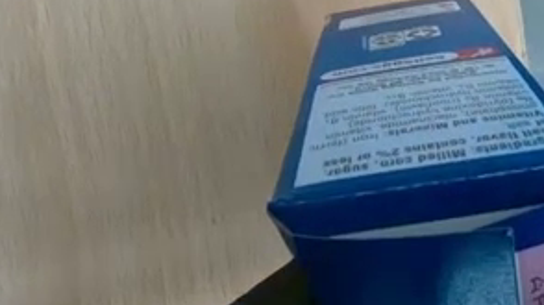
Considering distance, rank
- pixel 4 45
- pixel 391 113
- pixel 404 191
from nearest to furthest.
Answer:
pixel 404 191 < pixel 391 113 < pixel 4 45

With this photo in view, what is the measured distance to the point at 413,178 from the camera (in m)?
0.074

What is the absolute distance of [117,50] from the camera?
18.6 cm

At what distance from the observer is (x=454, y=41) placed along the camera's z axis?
121 millimetres

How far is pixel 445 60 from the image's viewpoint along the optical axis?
110mm

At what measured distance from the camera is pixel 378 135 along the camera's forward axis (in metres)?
0.087

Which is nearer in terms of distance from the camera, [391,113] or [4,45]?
[391,113]

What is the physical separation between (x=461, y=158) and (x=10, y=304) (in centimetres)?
15.3

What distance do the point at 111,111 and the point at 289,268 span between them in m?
0.112

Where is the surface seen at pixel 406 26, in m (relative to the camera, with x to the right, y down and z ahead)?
(0.032, -0.030, 0.141)

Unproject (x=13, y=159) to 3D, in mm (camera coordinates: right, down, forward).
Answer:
(-70, 2, 183)

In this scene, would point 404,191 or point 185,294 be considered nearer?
point 404,191

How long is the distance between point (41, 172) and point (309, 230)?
12.7cm

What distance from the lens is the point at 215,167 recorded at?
0.194 metres

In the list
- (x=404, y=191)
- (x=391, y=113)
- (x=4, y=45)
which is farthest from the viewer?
(x=4, y=45)

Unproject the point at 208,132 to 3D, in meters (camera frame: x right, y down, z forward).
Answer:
(-0.018, -0.006, 0.193)

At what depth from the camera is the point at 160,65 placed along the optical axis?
18.9 cm

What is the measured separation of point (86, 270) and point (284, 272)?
115 mm

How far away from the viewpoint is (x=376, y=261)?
7.4cm

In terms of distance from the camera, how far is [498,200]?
0.071 metres

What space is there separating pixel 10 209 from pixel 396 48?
0.395 feet

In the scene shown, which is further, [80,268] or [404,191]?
[80,268]
